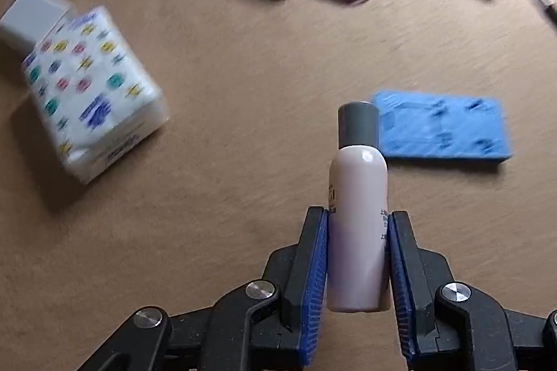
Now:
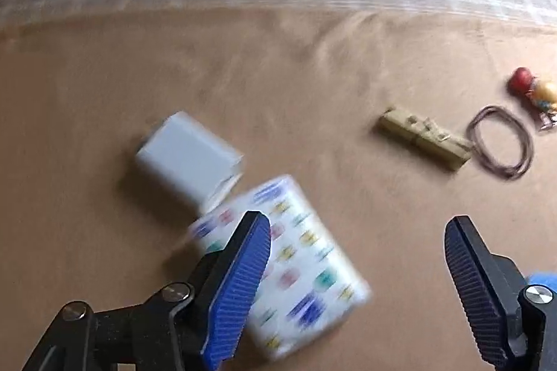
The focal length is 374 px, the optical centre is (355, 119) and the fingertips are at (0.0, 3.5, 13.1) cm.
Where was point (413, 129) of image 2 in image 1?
out of view
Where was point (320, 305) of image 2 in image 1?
[108, 103]
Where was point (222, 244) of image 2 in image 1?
[39, 69]
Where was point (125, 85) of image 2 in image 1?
out of view
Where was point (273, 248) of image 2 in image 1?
[75, 62]
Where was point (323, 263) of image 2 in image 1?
[117, 66]
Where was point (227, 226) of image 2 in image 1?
[45, 53]
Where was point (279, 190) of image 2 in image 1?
[91, 17]
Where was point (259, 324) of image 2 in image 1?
[56, 132]
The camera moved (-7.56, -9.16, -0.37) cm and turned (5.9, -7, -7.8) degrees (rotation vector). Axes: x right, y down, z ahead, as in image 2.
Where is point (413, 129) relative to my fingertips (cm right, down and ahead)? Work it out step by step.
In image 1: out of view, so can't triangulate
Depth ≈ 23.9 cm
Right of the camera = (x − centre x) × depth ÷ focal length = (413 − 355) × 23.9 ÷ 374 = 3.7 cm
Down from the camera = (y − centre y) × depth ÷ focal length = (129 − 119) × 23.9 ÷ 374 = 0.6 cm
Offset = (right, down, depth) − fingertips = (3.7, 0.6, 23.9) − (0.0, 3.5, 13.1) = (3.7, -2.9, 10.8) cm
Would the fingertips close on that exact spot? no
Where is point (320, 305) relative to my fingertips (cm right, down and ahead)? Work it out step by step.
In image 1: (108, 103)
Lens distortion: too large to triangulate
Depth ≈ 15.9 cm
Right of the camera ≈ -1.6 cm
Down from the camera ≈ 8.7 cm
Offset = (right, down, depth) − fingertips = (-1.6, 8.7, 15.9) − (0.0, 3.5, 13.1) = (-1.6, 5.2, 2.8) cm
Would the fingertips close on that exact spot? no
